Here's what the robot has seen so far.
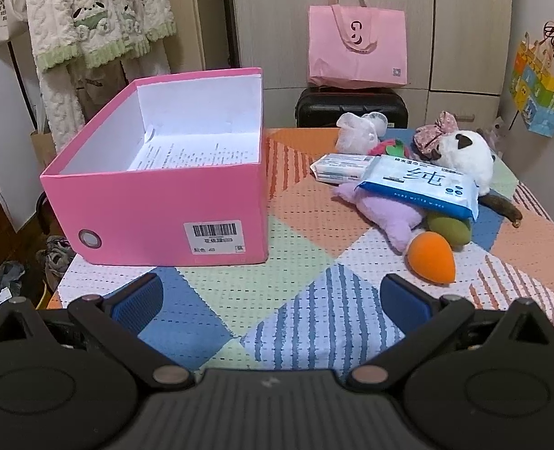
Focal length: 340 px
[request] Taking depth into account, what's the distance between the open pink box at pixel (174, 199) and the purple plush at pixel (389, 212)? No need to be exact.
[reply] 20 centimeters
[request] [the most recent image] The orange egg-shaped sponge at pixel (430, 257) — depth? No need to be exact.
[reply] 27 centimeters
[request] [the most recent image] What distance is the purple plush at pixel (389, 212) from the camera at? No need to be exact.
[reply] 32 centimeters
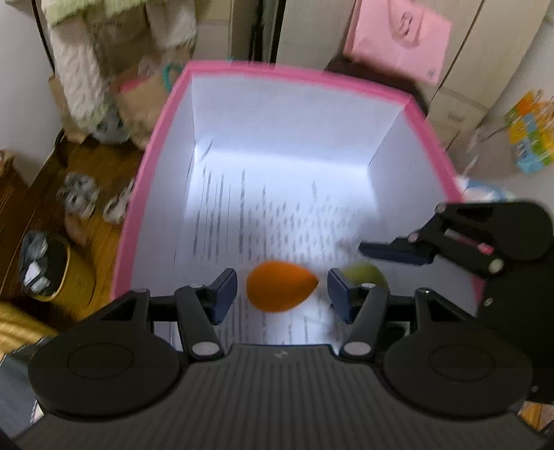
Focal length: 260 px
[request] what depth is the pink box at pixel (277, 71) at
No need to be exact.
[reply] 19 centimeters
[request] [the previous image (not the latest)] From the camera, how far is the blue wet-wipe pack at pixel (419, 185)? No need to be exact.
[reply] 31 centimeters
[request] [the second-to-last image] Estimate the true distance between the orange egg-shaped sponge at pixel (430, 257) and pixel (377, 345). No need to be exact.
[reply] 9 centimeters
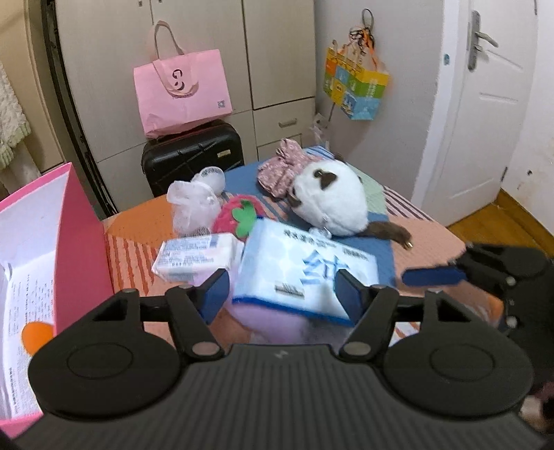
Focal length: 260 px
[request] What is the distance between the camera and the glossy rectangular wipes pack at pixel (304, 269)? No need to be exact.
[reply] 19 centimeters
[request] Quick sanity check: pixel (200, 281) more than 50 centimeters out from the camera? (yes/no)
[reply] no
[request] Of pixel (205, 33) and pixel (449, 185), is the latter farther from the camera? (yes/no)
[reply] yes
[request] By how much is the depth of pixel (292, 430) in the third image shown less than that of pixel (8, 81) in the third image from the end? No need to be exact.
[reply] 96 centimeters
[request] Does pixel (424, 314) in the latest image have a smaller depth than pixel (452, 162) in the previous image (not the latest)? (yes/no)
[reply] yes
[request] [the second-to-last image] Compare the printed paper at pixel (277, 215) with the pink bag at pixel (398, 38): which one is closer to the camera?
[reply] the printed paper
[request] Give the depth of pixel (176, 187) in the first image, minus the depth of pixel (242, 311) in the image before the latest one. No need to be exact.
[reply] 6 centimeters
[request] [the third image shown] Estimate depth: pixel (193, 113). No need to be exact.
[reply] 77 centimeters
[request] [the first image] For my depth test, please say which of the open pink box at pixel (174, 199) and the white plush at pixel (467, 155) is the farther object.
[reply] the white plush
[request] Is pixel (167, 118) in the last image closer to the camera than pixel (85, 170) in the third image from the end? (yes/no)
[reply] no
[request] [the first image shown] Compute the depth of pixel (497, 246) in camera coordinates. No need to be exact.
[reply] 31 centimeters
